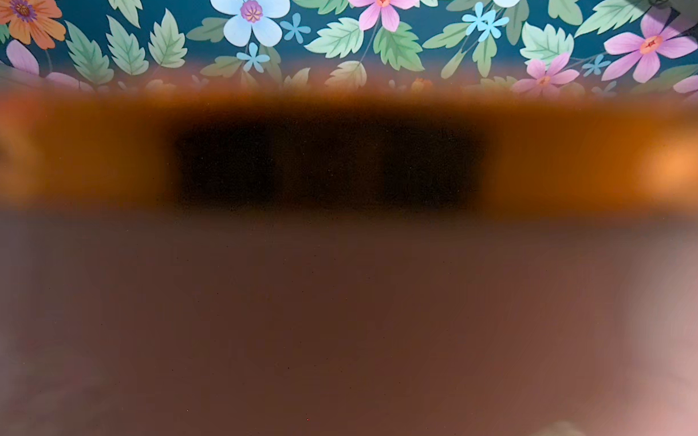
What is the distance between the camera and the spot at pixel (694, 75)? [cm] Digits only.
51.8
the camera and the spot at pixel (152, 26) less than 100 cm apart? True or false?
true
In the actual world, the spot at pixel (189, 40) is how far from the spot at pixel (152, 26)? [cm] Digits only.
4.3
Work out how far the spot at pixel (335, 8) is from the spot at pixel (258, 76). [cm] Digits only.
12.7
Depth estimate for the spot at pixel (189, 40), please. [cm] Digits only.
45.8
Now find how far the spot at pixel (215, 8) is from the spot at pixel (694, 75). [cm] Digits only.
59.1
Is the spot at pixel (258, 76) less than 120 cm out from the lens? True or false?
true
